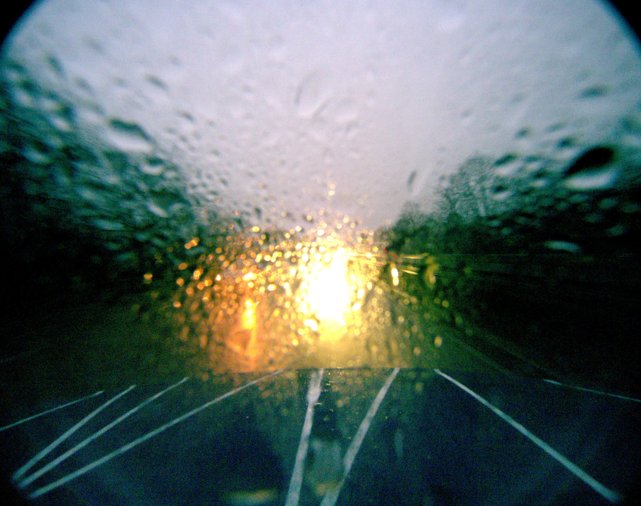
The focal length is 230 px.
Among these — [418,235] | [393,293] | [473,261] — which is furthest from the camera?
[418,235]

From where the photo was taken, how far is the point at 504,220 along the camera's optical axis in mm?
25518

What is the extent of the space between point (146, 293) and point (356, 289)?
10.9 meters

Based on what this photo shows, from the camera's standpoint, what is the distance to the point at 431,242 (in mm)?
45897

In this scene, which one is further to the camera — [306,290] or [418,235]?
[418,235]

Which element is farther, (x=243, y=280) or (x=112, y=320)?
(x=243, y=280)

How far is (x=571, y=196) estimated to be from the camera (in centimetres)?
1927

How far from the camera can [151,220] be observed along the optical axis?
1996cm

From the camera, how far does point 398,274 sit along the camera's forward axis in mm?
13573

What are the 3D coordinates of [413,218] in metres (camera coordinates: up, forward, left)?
(9.62, 58.46, -23.80)

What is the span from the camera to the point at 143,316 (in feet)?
22.7

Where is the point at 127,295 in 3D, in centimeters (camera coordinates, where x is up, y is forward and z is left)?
(-196, 1118, 964)

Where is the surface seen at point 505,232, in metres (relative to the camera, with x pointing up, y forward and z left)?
(2.64, 25.42, -20.71)

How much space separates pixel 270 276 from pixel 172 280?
32.7 feet

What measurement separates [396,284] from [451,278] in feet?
12.7

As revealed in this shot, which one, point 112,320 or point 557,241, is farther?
point 557,241

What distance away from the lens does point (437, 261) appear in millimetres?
7751

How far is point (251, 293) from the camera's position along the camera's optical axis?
1005cm

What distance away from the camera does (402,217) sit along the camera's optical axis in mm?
65353

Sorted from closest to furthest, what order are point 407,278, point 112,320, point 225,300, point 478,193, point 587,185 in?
point 112,320
point 225,300
point 407,278
point 587,185
point 478,193

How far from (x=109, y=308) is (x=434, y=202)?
45.7 m

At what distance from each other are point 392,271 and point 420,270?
4.64 meters

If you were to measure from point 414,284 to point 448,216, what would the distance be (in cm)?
3765
